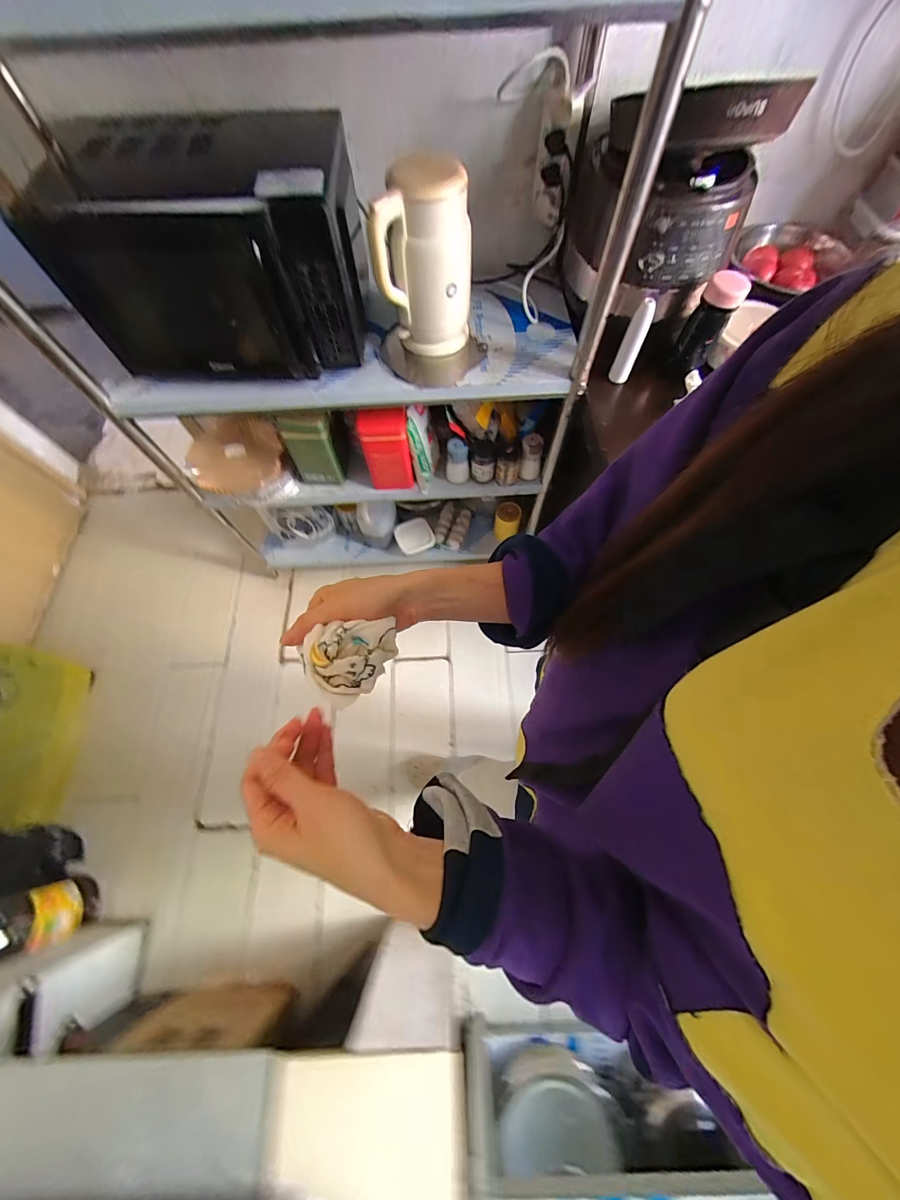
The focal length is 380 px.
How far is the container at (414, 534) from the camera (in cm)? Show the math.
Endpoints: (396, 543), (432, 530)
Physical size ~ 13.7 cm
Size in pixels = sqrt((432 - 396)**2 + (543 - 530)**2) = 38 px
Depth = focal length * physical size / size in pixels = 380 * 13.7 / 38 = 137.0 cm
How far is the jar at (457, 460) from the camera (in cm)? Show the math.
Endpoints: (457, 436), (457, 484)
Physical size ~ 12.5 cm
Size in pixels = 484 - 436 = 48 px
Depth = focal length * physical size / size in pixels = 380 * 12.5 / 48 = 99.0 cm
